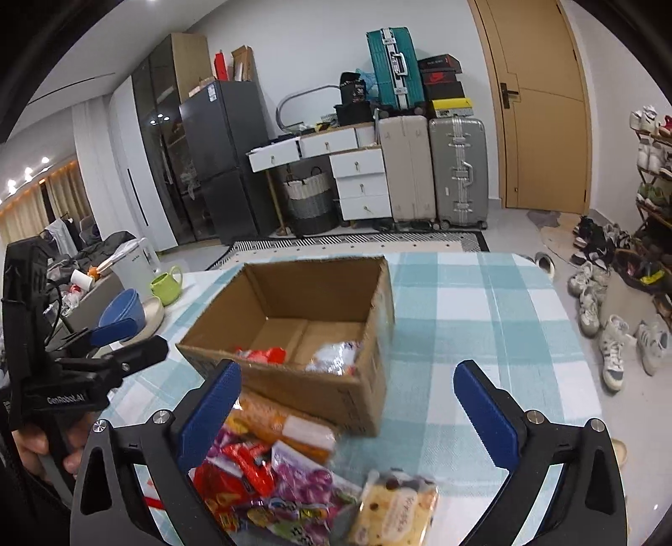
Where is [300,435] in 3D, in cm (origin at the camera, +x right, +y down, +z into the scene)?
(-3.7, 11.0, 17.4)

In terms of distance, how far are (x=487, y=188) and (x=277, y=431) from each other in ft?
6.025

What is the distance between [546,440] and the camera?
0.048m

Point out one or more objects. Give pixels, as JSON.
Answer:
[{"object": "yellow packet", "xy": [395, 513]}]

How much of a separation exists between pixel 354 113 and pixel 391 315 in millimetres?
1790

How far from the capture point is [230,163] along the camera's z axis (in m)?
1.936

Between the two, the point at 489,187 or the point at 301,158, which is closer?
the point at 301,158

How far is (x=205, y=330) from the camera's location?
0.256 metres

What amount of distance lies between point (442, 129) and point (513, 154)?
1.083 m

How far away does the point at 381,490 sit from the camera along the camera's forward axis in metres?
0.162

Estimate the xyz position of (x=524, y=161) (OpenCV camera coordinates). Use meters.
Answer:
(1.702, -1.249, 1.823)

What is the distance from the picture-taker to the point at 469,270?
1.357 ft

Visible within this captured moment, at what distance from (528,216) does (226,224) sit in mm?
2888

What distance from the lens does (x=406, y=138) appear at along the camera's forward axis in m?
1.473

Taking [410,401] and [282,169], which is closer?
[410,401]

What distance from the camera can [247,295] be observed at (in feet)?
1.081

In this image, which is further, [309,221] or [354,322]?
[309,221]

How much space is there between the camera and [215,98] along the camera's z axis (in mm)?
1568
